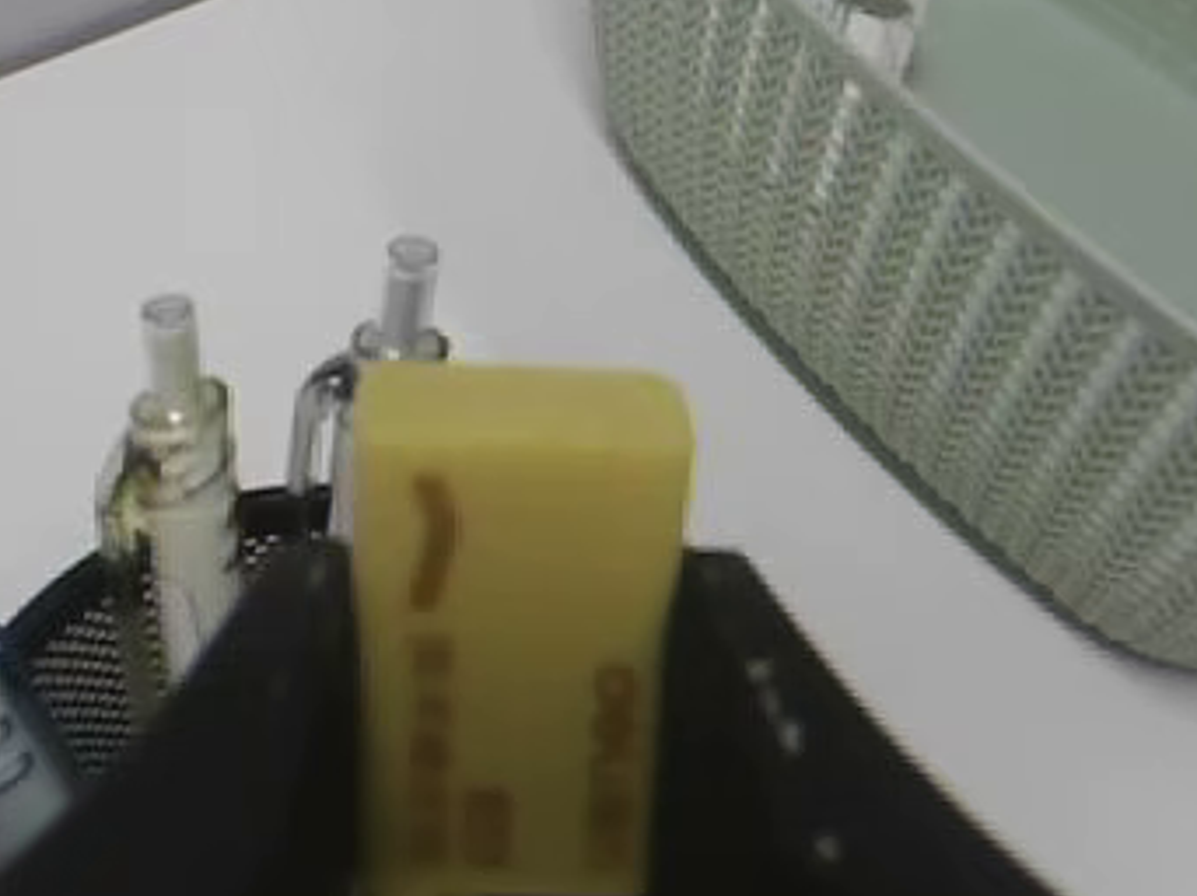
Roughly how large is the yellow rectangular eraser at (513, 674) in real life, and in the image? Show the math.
Physical size ≈ 3.5 cm
Edge pixels: (505, 892), (525, 368)
Size in pixels = √((525 − 505)² + (892 − 368)²) = 524 px
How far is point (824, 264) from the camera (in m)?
0.301
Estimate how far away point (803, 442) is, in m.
0.331
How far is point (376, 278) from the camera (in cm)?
34.9
